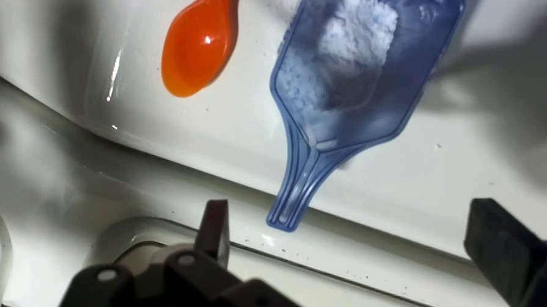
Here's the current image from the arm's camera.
<question>Next: point (306, 260) or the orange spoon at (202, 39), which is closer to the camera?</question>
<answer>The orange spoon at (202, 39).</answer>
<question>Determine whether point (214, 50) or point (533, 210) is closer to the camera.</question>
<answer>Point (214, 50).</answer>
<question>Which is closer to where the photo was taken from, point (356, 221) or point (123, 85)?</question>
<answer>Point (123, 85).</answer>
